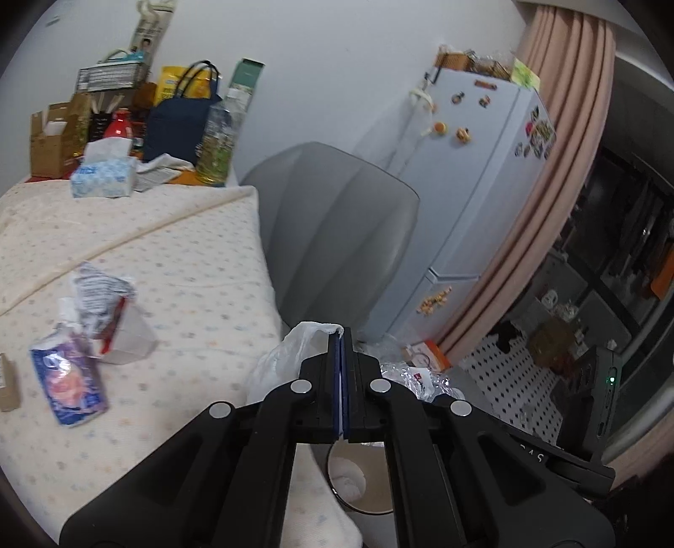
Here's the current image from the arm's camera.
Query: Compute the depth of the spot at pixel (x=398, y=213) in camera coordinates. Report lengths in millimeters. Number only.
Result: 509
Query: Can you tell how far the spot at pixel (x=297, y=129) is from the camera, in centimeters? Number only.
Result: 93.0
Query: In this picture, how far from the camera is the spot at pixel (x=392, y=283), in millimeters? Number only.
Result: 1163
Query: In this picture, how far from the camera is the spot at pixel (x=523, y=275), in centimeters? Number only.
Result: 101.4
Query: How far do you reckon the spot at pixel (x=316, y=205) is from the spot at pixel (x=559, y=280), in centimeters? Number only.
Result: 274.6
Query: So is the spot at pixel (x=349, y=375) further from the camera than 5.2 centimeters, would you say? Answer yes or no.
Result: yes
